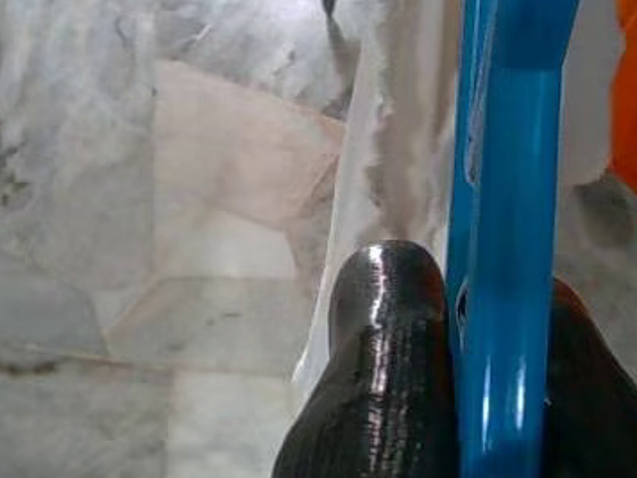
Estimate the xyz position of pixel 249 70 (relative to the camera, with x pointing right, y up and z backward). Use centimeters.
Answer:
(-10.0, 25.3, -111.1)

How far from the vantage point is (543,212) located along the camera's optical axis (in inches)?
2.35

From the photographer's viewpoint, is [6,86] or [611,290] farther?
[6,86]

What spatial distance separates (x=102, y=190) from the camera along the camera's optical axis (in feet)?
3.24

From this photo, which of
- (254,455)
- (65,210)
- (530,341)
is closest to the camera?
(530,341)

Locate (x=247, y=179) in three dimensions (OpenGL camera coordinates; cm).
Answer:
(-9.0, 7.9, -98.3)

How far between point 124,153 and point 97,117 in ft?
0.28

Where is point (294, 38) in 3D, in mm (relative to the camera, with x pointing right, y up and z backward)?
(-34, 316, -1152)

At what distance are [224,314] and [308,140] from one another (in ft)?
0.94

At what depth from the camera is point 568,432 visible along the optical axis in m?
0.06

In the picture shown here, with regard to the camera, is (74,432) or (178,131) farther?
(178,131)

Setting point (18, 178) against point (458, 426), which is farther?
point (18, 178)

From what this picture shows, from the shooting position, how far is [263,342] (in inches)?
33.37

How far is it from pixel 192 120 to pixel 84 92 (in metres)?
0.17

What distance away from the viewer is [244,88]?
1087 millimetres

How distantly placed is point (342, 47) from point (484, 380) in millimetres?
1118

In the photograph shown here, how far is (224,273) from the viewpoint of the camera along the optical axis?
90.3cm

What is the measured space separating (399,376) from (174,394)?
0.79m

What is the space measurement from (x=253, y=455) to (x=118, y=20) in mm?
756

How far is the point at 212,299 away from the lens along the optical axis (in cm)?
88.4

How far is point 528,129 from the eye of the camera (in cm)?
5.9

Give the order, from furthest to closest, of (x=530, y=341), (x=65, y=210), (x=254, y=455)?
(x=65, y=210), (x=254, y=455), (x=530, y=341)

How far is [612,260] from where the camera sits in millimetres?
878
